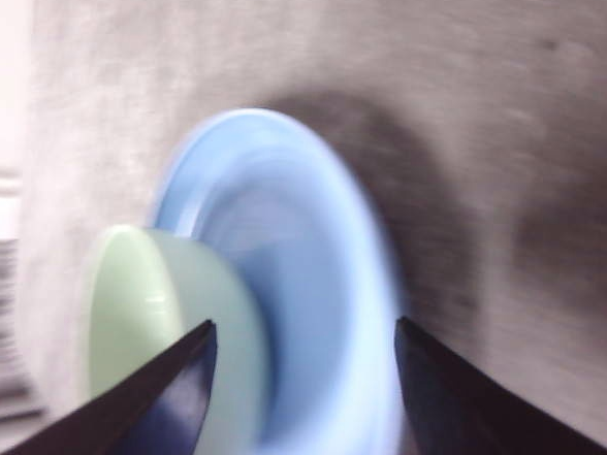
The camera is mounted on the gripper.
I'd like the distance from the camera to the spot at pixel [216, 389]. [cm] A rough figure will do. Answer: 18 cm
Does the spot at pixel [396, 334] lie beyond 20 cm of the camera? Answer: Nope
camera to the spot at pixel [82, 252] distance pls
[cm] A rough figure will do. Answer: 46 cm
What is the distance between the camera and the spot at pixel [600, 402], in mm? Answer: 120 mm
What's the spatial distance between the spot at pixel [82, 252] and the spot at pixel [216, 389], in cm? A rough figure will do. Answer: 34 cm
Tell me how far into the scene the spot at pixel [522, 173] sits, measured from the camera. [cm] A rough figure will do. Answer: 14 cm
